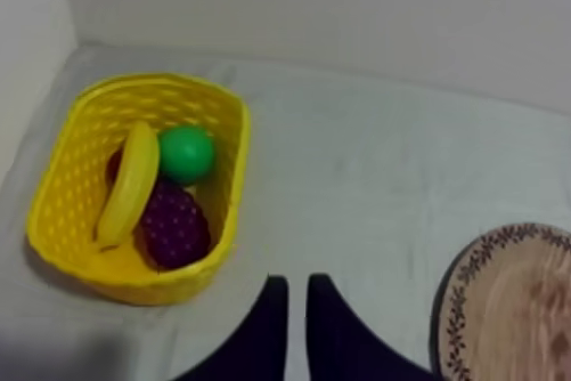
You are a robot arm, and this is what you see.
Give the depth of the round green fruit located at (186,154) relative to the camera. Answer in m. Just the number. 0.447
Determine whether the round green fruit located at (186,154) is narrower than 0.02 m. No.
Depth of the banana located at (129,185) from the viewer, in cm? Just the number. 41.0
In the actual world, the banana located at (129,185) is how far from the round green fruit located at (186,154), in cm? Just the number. 6.9
